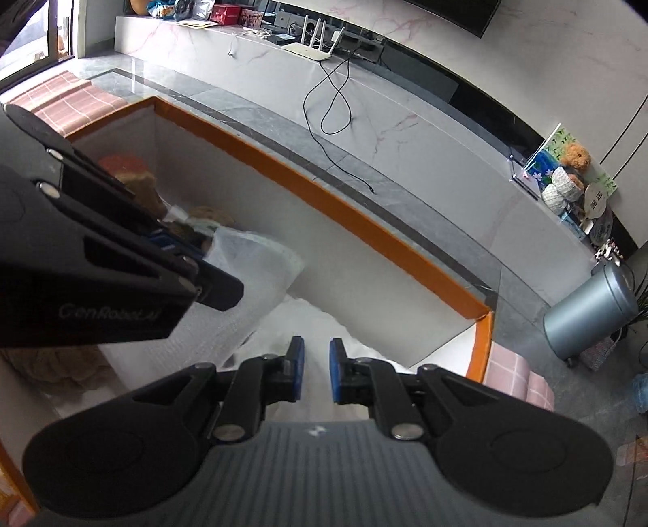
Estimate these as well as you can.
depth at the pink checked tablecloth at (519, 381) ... 27 cm
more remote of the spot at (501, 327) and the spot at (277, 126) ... the spot at (277, 126)
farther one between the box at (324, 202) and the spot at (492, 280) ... the spot at (492, 280)
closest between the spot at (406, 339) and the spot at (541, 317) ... the spot at (406, 339)
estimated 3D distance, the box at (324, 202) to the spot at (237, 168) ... 7 cm
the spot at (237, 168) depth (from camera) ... 19 cm
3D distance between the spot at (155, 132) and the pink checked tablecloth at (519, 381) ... 44 cm
